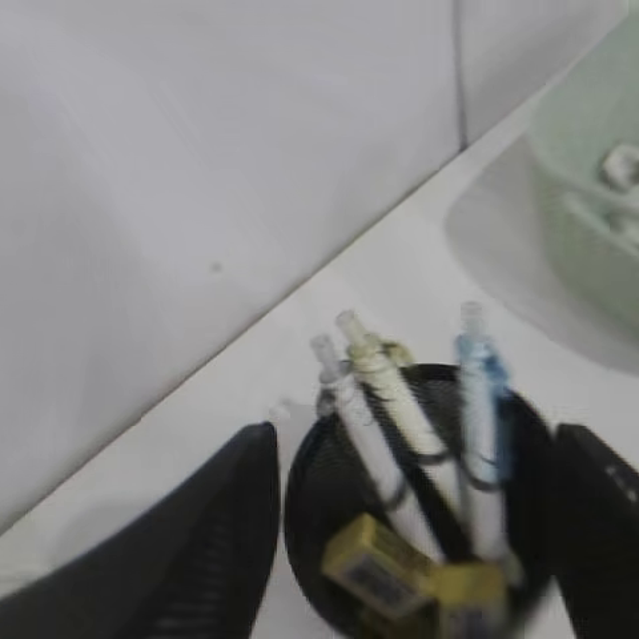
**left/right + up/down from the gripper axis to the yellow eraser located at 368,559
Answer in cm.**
left: 1.1 cm; down: 6.2 cm

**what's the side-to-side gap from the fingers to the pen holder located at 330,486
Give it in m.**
left: 0.023 m

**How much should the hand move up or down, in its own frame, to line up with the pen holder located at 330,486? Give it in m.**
down: 0.052 m

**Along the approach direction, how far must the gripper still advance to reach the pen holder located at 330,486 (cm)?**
6.2 cm

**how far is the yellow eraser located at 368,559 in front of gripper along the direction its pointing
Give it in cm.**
4.3 cm

